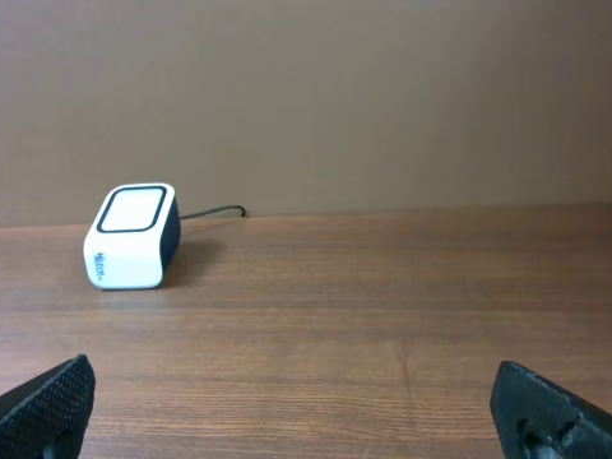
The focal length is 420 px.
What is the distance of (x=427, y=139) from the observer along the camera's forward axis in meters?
0.58

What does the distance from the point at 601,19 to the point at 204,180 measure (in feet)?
1.80

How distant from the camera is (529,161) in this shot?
58.5 cm

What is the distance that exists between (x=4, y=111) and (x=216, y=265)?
39.2 cm

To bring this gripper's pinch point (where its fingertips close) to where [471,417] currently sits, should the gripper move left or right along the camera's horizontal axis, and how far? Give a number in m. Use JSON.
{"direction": "right", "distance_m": 0.121}

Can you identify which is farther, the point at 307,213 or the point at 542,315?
the point at 307,213

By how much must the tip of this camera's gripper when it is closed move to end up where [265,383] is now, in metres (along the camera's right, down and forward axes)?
(-0.030, 0.090, 0.239)

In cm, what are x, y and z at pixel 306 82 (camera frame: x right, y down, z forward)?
(0.0, -19.5, 54.6)

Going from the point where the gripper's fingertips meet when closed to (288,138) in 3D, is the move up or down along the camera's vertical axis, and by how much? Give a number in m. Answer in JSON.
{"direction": "up", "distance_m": 0.163}

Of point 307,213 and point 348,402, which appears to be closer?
point 348,402

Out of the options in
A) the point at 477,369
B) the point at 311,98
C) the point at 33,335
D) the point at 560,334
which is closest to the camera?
the point at 477,369

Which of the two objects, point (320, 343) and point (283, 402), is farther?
point (320, 343)

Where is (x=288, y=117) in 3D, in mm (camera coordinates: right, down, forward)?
(-24, -153, 568)

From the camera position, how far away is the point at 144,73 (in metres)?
0.55

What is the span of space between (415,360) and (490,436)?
3.20 inches

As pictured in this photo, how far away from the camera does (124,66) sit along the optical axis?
0.54m

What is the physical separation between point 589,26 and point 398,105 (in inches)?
9.46

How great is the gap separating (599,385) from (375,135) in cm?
37.9

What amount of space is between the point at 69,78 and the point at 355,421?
0.56 metres

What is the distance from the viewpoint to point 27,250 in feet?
1.89

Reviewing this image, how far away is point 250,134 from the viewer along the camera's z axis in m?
0.58

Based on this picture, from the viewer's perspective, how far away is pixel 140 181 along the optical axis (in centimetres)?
61.7

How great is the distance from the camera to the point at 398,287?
446mm

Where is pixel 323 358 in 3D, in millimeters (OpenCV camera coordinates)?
(14, 111, 357)

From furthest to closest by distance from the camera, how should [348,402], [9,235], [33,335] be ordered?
[9,235] > [33,335] > [348,402]

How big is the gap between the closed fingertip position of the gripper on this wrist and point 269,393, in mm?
250

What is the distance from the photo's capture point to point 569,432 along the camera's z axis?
71mm
